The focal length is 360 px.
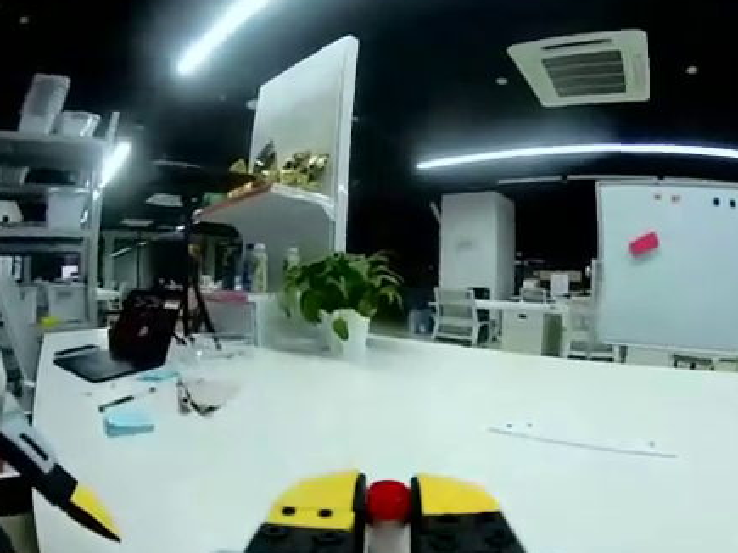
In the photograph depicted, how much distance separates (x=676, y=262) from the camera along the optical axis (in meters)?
0.873

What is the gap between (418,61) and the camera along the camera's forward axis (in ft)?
8.069

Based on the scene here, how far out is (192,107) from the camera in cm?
309.6

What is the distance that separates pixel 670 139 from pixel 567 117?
4.245 feet

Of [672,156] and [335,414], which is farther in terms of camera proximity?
[672,156]

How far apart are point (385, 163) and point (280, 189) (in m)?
3.762

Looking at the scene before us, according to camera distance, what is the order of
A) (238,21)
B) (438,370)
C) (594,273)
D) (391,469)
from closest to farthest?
(391,469)
(438,370)
(594,273)
(238,21)

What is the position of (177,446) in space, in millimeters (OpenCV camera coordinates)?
(-265, 223, 392)

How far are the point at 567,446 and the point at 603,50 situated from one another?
7.844 ft

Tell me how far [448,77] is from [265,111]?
1.682 m

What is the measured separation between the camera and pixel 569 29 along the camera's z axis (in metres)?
1.551

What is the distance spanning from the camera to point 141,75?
238.8cm

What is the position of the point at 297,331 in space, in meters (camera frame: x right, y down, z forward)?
(-0.239, 0.181, 1.166)

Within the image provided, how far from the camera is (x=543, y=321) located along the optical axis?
2.851m

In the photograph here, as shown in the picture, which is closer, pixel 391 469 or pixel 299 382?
pixel 391 469

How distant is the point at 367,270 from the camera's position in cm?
100.5

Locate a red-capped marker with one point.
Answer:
(385, 526)

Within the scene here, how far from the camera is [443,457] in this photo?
1.330 ft
